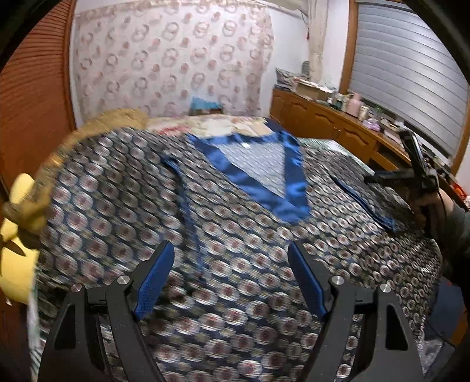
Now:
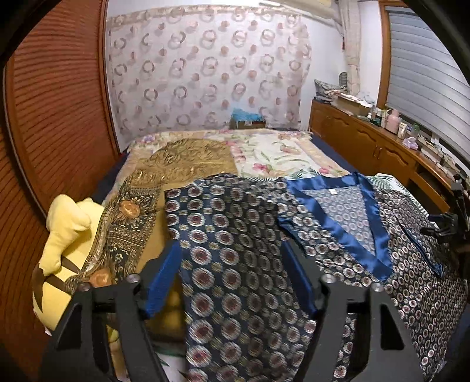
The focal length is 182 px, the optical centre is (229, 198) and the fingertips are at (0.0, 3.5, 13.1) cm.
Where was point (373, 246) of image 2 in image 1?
[283, 189]
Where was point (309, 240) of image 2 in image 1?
[197, 178]
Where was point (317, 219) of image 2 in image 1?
[216, 164]
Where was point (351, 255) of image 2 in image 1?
[249, 195]
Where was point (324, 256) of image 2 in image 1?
[212, 194]
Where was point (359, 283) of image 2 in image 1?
[253, 221]
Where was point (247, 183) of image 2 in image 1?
[145, 134]
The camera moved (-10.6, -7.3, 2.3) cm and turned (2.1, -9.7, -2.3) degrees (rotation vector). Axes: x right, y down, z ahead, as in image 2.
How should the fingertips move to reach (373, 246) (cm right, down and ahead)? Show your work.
In image 1: (283, 189)
Lens distortion: too large to triangulate
Estimated depth ≈ 21.0 cm
Right of the camera ≈ 22.3 cm
Down from the camera ≈ 7.5 cm
From the fingertips = (right, down, depth) - fingertips = (22.3, 7.5, 21.0) - (0.0, 3.5, 13.1) = (22.3, 4.0, 7.9) cm
Is that point where the fingertips would close? no
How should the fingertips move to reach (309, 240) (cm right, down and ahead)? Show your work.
In image 1: (197, 178)
Lens distortion: too large to triangulate
Estimated depth ≈ 21.9 cm
Right of the camera ≈ 10.5 cm
Down from the camera ≈ 5.6 cm
From the fingertips = (right, down, depth) - fingertips = (10.5, 5.6, 21.9) - (0.0, 3.5, 13.1) = (10.5, 2.1, 8.8) cm
Is that point where the fingertips would close? no
